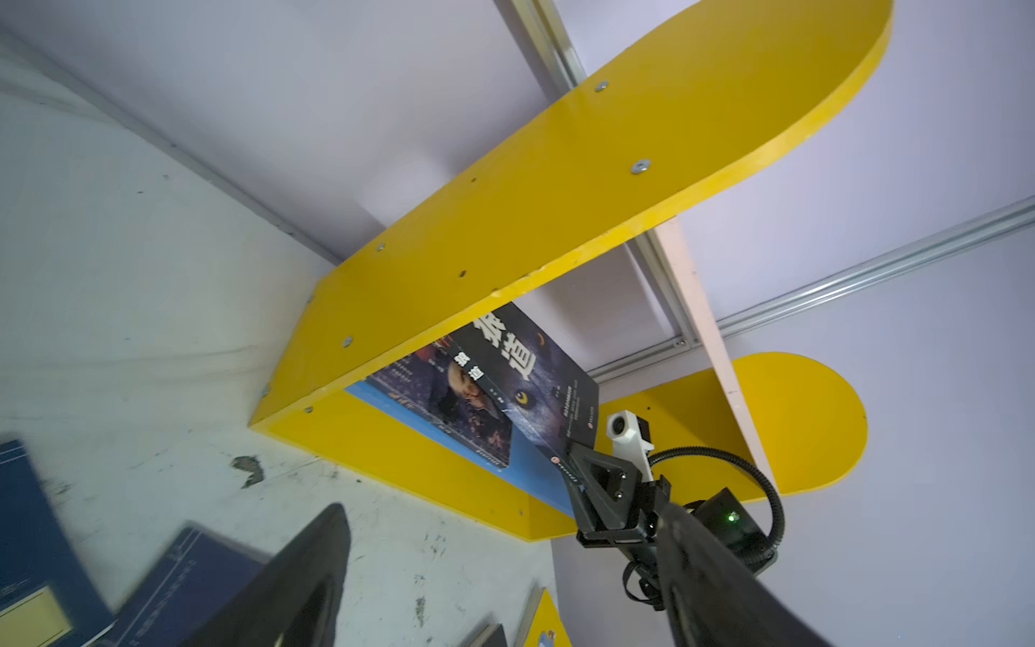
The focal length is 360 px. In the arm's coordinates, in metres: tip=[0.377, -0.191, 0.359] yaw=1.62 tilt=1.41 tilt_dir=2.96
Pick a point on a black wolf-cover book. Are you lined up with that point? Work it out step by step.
Black wolf-cover book: at (521, 370)
Where the gripper would land, going straight down: below the image
Gap right in the image: about 0.173 m
Gap up in the image: about 0.214 m
Image right, in the arm's axes = (cos(yaw), sin(yaw)) = (cos(1.62), sin(1.62)) = (-0.049, 0.999)
Image up, in the arm's axes = (-sin(yaw), cos(yaw)) = (-0.999, -0.049)
Move = gap right * image right + gap up * image up = 0.173 * (-0.049, 0.999) + 0.214 * (-0.999, -0.049) = (-0.222, 0.162) m
Goal = tip + move = (0.377, -0.191) + (-0.222, 0.162) = (0.155, -0.029) m
Distance to move = sqrt((-0.222)^2 + 0.162^2) = 0.275 m
Lined up (within 0.02 m)? 0.275 >= 0.02, so no
